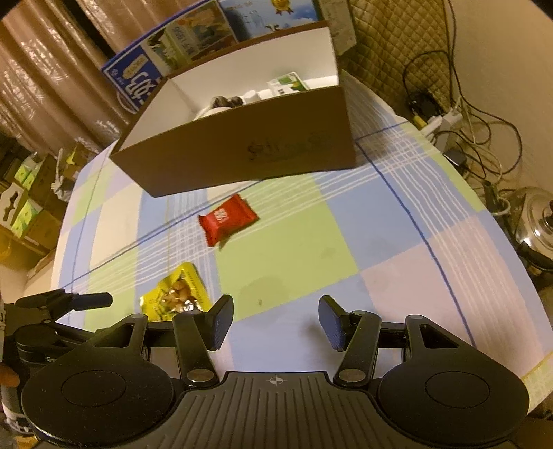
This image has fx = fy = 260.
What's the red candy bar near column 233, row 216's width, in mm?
36mm

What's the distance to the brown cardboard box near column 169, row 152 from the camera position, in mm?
308mm

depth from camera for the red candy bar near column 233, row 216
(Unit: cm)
31.3cm

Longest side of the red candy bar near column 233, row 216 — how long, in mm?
64mm

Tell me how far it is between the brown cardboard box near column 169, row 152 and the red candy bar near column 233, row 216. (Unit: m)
0.124m

